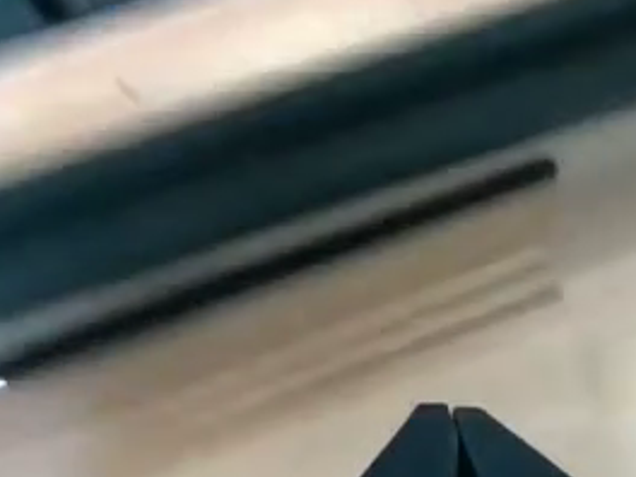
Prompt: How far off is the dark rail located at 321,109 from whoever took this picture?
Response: 0.119 m

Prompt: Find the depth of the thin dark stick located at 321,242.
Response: 0.135 m

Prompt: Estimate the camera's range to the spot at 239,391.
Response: 0.133 m

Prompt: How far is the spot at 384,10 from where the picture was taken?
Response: 0.137 m

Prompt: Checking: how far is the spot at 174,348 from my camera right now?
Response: 0.134 m

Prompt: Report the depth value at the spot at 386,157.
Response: 0.122 m

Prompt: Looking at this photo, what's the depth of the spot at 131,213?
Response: 0.119 m

